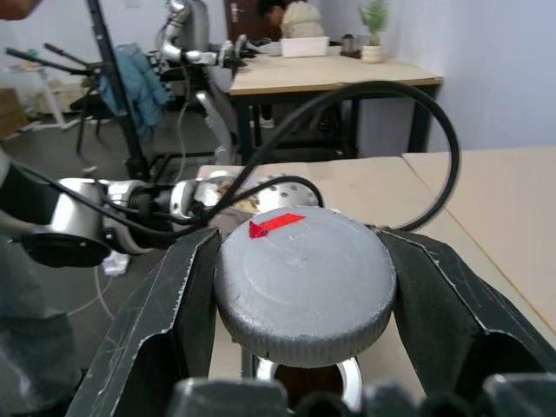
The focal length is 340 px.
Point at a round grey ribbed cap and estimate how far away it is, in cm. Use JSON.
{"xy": [306, 291], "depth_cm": 8.1}
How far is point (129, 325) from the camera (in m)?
0.061
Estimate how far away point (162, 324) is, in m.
0.060
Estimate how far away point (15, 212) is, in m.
0.275
